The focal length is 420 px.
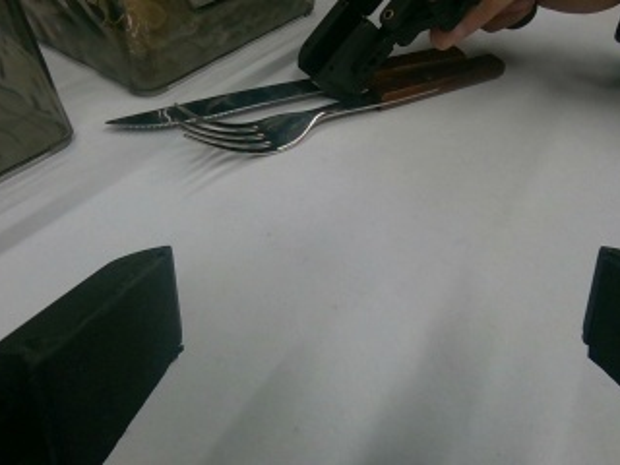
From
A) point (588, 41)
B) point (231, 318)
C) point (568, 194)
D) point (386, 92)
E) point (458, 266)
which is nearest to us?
point (231, 318)

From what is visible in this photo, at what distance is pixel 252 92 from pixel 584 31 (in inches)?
11.15

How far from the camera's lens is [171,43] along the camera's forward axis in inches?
8.09

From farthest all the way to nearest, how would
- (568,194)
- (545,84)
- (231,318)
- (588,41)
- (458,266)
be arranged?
(588,41) → (545,84) → (568,194) → (458,266) → (231,318)

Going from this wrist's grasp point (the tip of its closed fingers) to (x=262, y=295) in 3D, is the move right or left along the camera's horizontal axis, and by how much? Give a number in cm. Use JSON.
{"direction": "left", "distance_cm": 3.5}

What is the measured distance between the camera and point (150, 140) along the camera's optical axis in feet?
0.64

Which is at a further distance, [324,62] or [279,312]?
[324,62]

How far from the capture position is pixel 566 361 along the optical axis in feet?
0.45

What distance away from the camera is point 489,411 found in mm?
126

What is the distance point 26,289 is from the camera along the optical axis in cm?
14.3

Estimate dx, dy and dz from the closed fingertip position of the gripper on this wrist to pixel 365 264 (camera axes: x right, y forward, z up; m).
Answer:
(0.002, 0.046, -0.005)

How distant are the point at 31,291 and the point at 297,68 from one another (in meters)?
0.17

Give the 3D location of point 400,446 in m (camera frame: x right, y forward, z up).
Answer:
(0.026, 0.118, -0.061)

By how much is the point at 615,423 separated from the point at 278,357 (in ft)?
0.36

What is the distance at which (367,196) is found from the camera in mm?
182

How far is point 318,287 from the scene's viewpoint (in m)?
0.15

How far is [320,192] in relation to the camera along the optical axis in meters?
0.18

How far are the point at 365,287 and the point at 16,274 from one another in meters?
0.12

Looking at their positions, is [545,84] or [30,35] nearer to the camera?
[30,35]

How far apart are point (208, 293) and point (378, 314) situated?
0.06 metres

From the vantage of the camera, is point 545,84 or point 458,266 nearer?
point 458,266

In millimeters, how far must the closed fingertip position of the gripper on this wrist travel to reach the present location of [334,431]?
51

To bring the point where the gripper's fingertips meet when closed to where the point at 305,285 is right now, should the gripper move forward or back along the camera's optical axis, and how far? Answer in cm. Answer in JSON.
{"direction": "forward", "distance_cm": 3.9}

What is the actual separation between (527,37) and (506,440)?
0.30 m

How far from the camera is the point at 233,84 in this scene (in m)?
0.23

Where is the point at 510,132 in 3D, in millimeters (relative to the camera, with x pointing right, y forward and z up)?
(110, 222, 55)

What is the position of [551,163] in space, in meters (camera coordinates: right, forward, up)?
(0.125, 0.207, 0.036)
